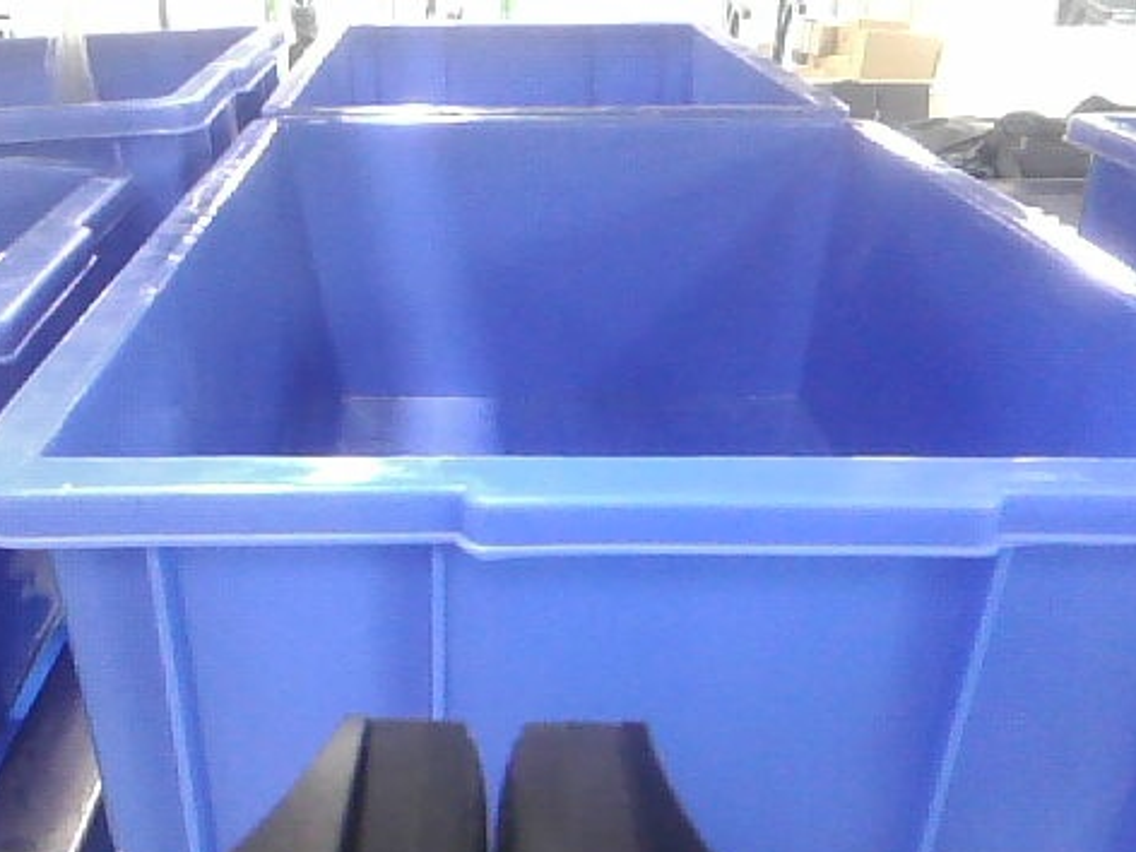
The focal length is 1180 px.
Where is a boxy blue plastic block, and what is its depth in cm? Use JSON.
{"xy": [468, 66], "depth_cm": 107.9}
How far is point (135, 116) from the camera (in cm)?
57.9
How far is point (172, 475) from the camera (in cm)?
27.5
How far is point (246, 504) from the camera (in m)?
0.272
